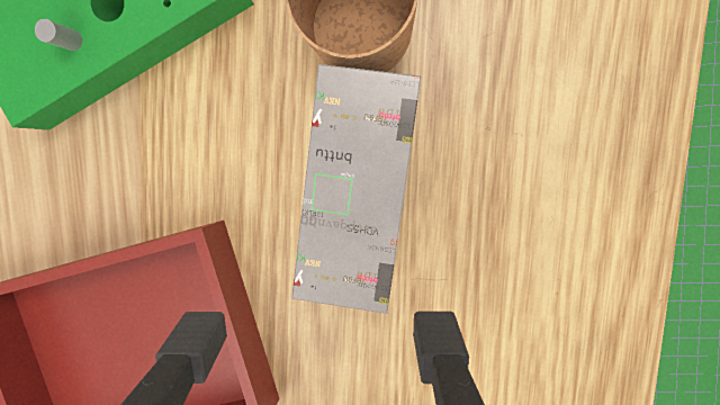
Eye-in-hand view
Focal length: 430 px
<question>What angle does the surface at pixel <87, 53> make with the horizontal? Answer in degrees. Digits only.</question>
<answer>0</answer>
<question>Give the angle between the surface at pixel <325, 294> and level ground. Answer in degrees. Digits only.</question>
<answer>0</answer>
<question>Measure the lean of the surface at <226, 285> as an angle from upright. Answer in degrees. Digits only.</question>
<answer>1</answer>
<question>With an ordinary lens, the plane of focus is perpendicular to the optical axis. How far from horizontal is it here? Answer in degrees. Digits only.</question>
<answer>8</answer>
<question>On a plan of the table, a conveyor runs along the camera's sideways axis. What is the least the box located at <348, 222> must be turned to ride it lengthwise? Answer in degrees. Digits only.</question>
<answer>83</answer>
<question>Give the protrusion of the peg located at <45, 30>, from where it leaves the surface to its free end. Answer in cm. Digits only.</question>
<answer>2</answer>
